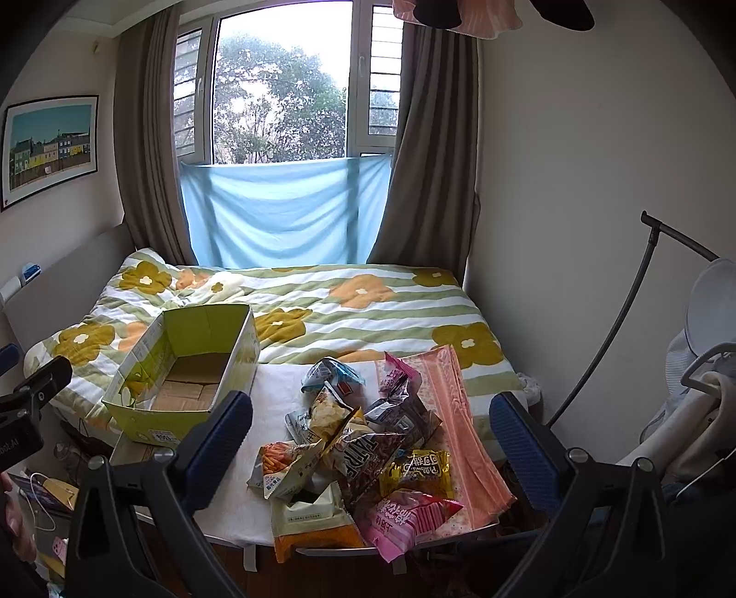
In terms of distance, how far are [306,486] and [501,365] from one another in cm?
71.4

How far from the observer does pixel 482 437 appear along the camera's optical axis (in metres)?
0.671

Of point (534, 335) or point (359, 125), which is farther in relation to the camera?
point (359, 125)

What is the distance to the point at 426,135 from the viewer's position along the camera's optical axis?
1.200 metres

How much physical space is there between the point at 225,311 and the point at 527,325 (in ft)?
3.389

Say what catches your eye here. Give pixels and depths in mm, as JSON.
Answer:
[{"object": "ribbed pink packet", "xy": [459, 422], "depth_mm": 445}, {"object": "crinkly foil snack packets", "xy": [364, 455], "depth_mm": 336}]

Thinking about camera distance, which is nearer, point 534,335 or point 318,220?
point 534,335

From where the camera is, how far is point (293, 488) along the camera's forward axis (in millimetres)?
320

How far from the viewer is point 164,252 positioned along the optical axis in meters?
1.397

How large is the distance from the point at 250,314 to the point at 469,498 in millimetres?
529

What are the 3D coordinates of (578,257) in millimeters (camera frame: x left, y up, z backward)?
(-652, 172, -687)

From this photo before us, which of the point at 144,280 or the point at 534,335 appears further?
the point at 144,280

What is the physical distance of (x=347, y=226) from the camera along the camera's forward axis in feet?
5.450

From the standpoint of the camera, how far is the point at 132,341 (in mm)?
833

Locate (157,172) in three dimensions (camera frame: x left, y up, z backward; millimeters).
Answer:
(1223, 815, -1132)

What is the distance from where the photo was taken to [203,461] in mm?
69

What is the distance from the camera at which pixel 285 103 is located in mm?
1251

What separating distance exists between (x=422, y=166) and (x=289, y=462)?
1.413 m
